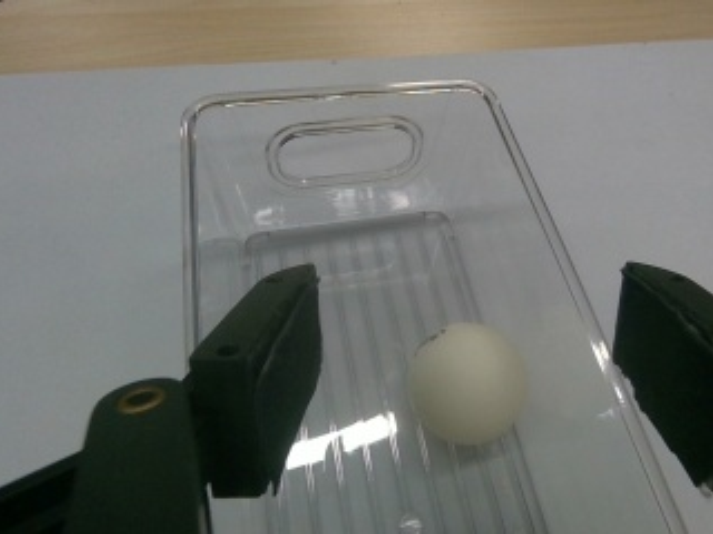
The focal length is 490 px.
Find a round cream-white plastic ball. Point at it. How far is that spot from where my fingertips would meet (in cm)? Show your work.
Where the fingertips would meet: pixel (462, 299), depth ≈ 11.4 cm
Round cream-white plastic ball: pixel (464, 370), depth ≈ 15.3 cm
Forward = object depth − fingertip depth = 15.3 − 11.4 = 3.9 cm
Right of the fingertips ≈ 0.4 cm
Down from the fingertips ≈ 2.5 cm
Straight-line distance = √(forward² + right² + down²) = √(3.9² + 0.4² + 2.5²) = 4.6 cm
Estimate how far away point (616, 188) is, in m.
0.25
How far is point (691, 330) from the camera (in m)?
0.08
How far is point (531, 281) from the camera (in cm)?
21.5
